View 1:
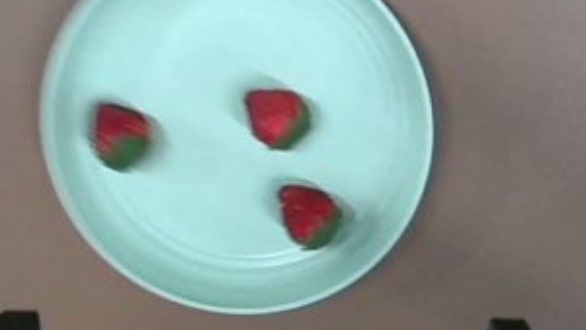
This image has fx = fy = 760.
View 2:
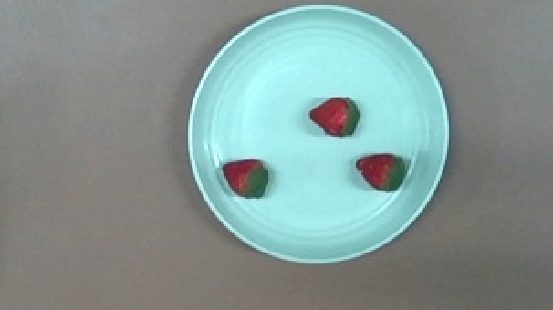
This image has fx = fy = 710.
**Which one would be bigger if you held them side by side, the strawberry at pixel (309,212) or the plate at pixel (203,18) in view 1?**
The plate.

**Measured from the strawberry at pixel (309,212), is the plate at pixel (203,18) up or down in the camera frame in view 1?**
Up.

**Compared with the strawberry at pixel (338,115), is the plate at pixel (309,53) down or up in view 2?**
Up.

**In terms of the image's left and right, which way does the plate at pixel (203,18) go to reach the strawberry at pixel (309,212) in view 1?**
Right.

